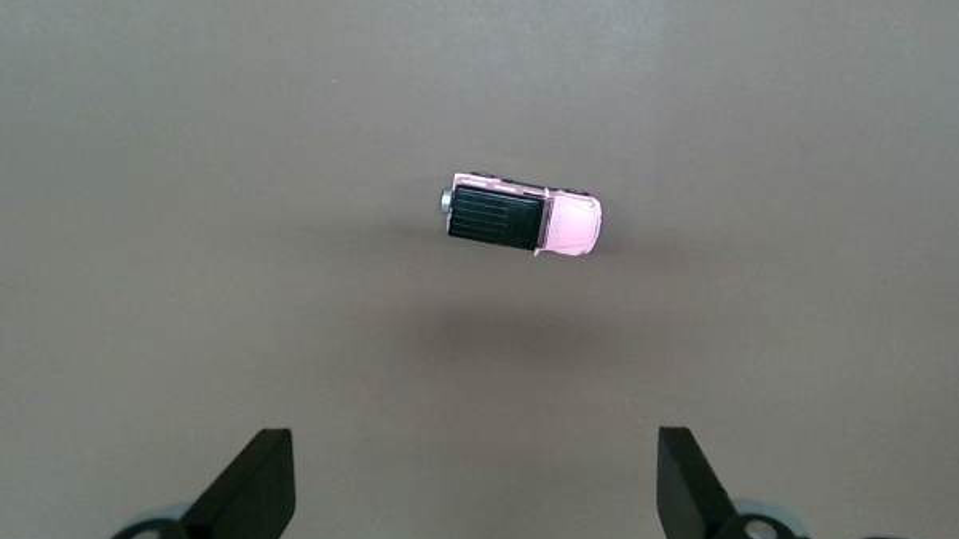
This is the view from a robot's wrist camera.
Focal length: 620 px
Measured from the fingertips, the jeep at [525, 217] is 30.5 cm away.
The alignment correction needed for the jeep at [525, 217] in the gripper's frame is 1.7 cm to the right and 2.7 cm up.
